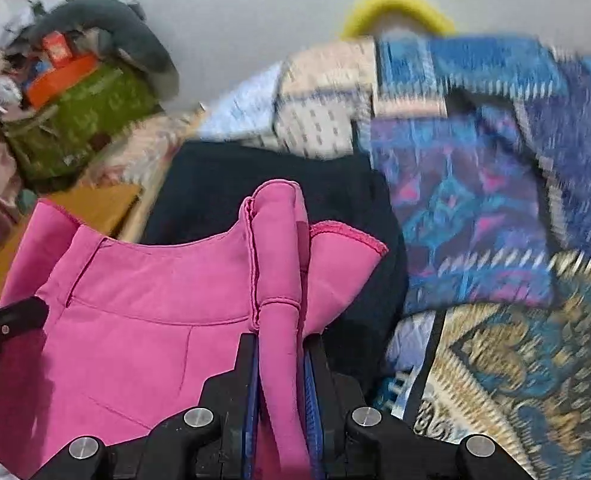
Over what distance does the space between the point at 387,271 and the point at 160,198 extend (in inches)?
7.13

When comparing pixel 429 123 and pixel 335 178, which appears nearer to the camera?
pixel 335 178

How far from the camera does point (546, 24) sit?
83.1 cm

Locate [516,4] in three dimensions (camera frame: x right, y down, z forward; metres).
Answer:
(0.700, -0.740, 0.827)

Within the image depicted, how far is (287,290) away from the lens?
117 mm

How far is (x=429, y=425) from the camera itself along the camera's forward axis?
0.150 meters

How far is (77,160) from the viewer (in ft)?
3.958

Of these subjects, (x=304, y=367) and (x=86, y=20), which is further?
(x=86, y=20)

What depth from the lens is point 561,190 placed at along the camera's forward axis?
0.277 metres

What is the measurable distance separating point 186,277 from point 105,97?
1.309 metres

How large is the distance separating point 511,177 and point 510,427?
0.259 metres

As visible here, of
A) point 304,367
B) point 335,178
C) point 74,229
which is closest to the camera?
point 304,367

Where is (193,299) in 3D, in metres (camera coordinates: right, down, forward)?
(-0.046, 0.027, 0.161)

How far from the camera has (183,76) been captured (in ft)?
4.501

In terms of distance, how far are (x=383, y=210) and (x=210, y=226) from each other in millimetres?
127

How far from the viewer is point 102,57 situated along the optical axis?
3.734ft

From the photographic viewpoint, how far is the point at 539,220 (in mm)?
253

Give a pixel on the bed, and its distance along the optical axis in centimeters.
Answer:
(587,279), 17.9 centimeters
